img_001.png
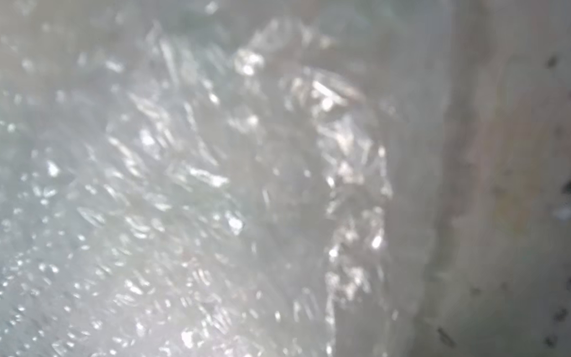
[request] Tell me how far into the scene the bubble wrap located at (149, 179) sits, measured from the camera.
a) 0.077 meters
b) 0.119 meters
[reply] a) 0.077 meters
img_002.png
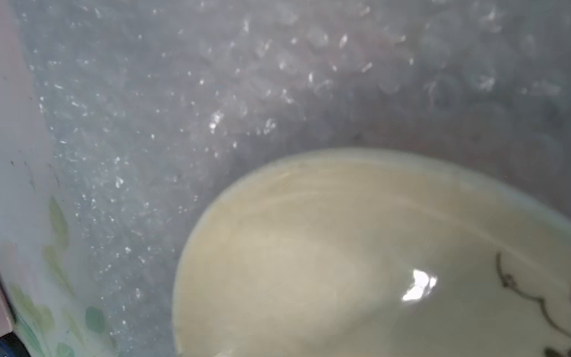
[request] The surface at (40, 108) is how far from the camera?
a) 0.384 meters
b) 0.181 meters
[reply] b) 0.181 meters
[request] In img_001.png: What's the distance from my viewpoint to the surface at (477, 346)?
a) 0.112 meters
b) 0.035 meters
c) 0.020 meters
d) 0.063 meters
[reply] d) 0.063 meters
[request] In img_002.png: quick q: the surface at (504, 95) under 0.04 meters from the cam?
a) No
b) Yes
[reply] a) No
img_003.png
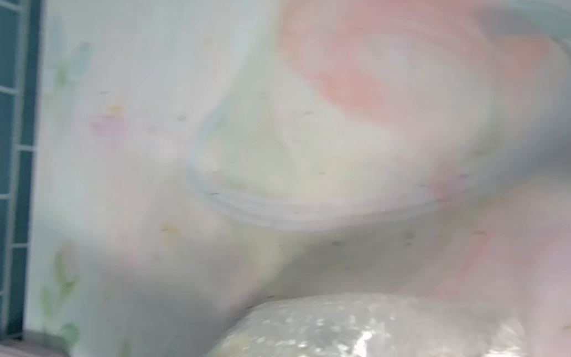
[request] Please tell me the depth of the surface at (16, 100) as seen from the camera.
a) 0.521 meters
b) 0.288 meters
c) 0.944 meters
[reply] a) 0.521 meters
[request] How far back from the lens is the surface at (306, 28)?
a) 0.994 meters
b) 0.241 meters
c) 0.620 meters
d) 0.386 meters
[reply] b) 0.241 meters
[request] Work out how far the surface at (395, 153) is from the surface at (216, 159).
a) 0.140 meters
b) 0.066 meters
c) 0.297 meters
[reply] a) 0.140 meters
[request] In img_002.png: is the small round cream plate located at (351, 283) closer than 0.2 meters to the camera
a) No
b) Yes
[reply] b) Yes
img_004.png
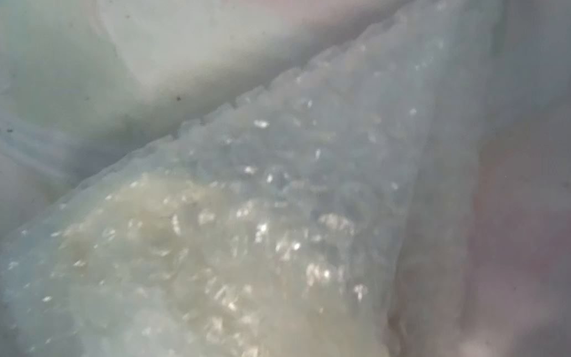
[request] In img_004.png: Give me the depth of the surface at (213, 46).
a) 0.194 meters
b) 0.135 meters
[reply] b) 0.135 meters
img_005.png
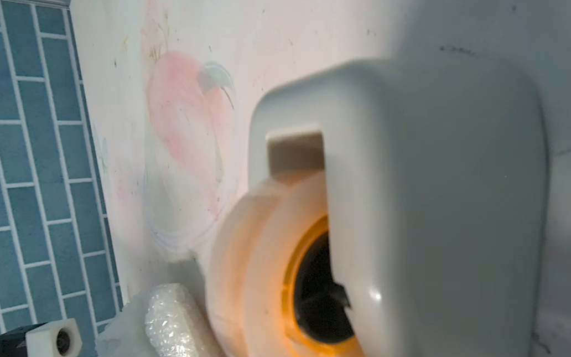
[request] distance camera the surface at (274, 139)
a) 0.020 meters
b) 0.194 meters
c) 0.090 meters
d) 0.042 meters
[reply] c) 0.090 meters
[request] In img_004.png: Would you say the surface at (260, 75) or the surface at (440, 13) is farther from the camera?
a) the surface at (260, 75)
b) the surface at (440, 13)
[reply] a) the surface at (260, 75)
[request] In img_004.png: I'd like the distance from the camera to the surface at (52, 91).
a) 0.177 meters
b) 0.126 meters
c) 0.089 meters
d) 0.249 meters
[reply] a) 0.177 meters
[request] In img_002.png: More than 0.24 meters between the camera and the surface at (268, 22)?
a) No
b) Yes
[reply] a) No
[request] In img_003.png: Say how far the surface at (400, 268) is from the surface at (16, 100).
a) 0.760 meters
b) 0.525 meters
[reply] b) 0.525 meters
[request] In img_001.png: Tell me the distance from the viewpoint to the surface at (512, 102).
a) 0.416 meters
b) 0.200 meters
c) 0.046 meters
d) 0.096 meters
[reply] c) 0.046 meters
